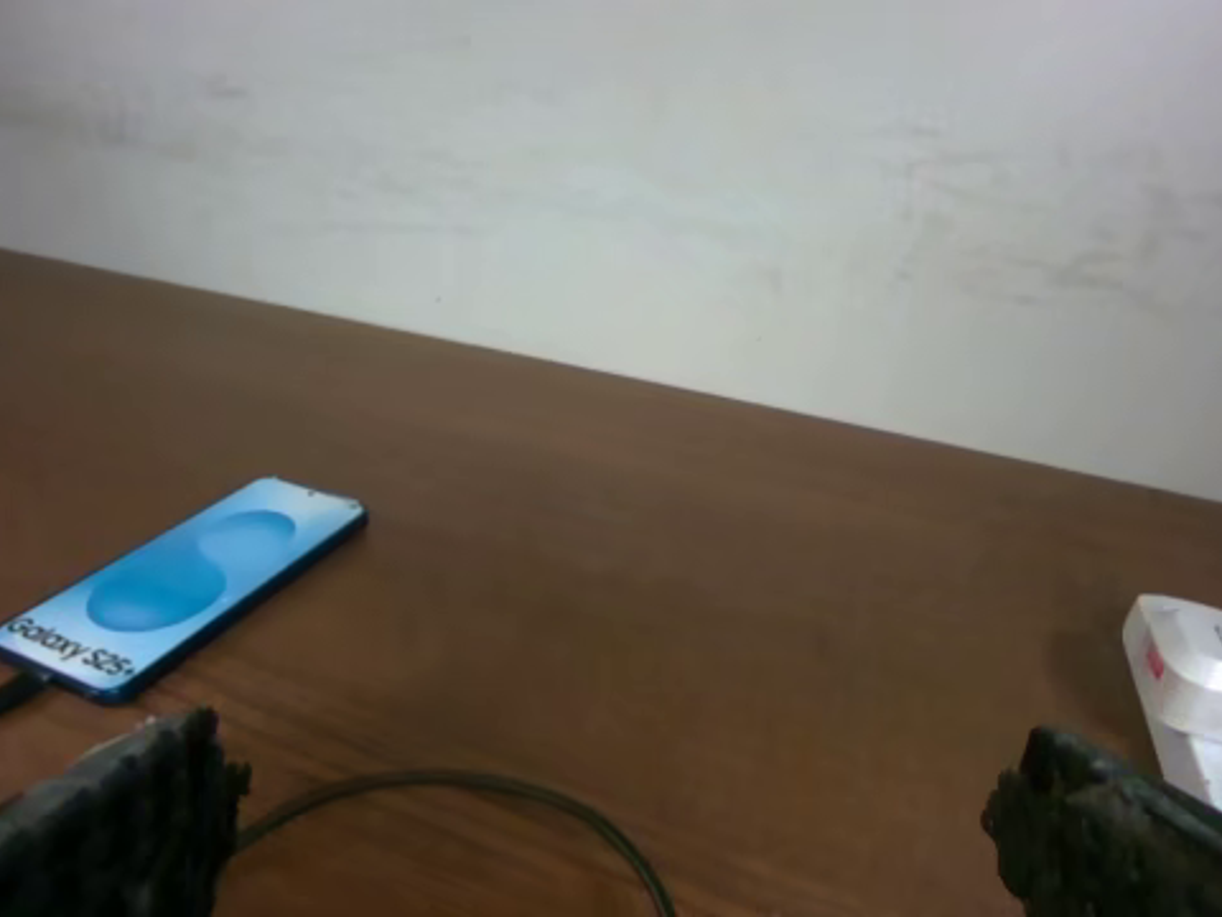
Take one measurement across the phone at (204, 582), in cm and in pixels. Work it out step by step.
Real span ~ 15.8 cm
Edges: (44, 674), (352, 499)
Span in the image = sqrt((352 - 44)**2 + (674 - 499)**2) = 354 px
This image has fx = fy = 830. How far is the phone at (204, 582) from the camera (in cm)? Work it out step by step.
Distance = focal length * real span / span in the image = 830 * 15.8 / 354 = 37.0 cm
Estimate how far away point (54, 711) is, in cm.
31.2
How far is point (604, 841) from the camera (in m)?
0.284
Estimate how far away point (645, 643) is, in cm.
37.8
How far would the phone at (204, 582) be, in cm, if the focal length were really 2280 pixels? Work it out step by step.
Distance = focal length * real span / span in the image = 2280 * 15.8 / 354 = 101.8 cm
